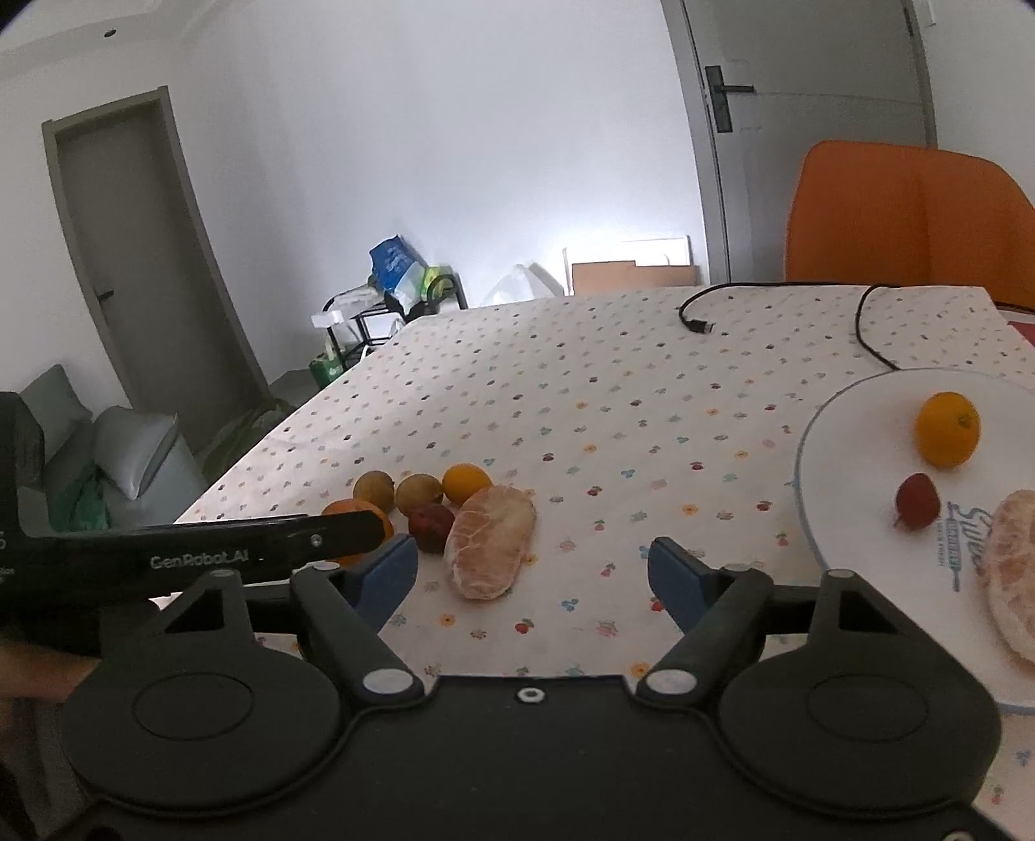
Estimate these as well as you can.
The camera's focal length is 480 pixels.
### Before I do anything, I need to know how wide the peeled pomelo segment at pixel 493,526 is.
0.036 m

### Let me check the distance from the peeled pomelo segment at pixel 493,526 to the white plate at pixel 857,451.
0.180 m

